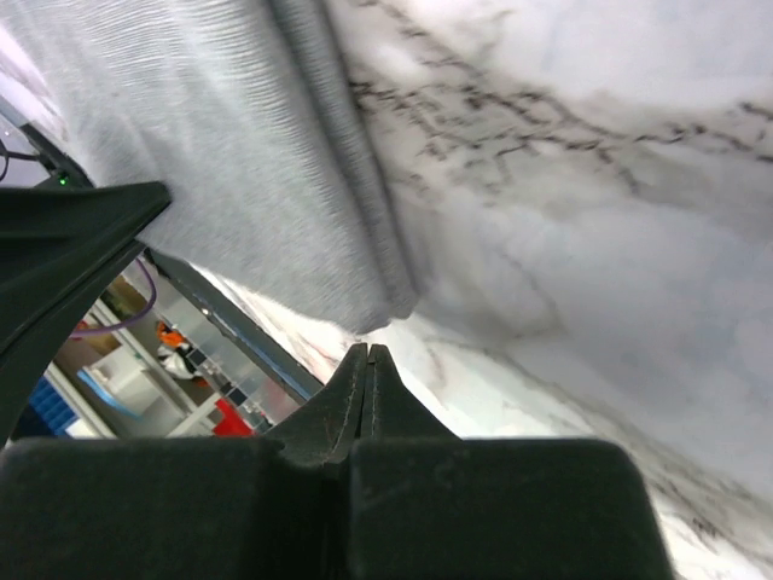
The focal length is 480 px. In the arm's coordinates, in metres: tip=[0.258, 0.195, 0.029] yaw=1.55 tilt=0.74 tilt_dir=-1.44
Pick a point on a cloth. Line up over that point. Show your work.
Cloth: pixel (219, 99)
Spot straight below the gripper: (411, 314)
Offset right in the picture ≈ -0.055 m
Offset up in the picture ≈ 0.063 m
Picture right, in the arm's axes = (cos(yaw), sin(yaw)) = (cos(1.55), sin(1.55)) = (0.021, 1.000)
Picture up, in the arm's axes = (-sin(yaw), cos(yaw)) = (-1.000, 0.021)
Move = offset right × picture right + offset up × picture up = -0.055 × (0.021, 1.000) + 0.063 × (-1.000, 0.021) = (-0.064, -0.054) m
Goal = tip + move = (0.258, 0.195) + (-0.064, -0.054) = (0.194, 0.141) m
Length of the move = √((-0.064)² + (-0.054)²) = 0.084 m
Lined up already (within 0.02 m)? 0.084 ≥ 0.02, so no
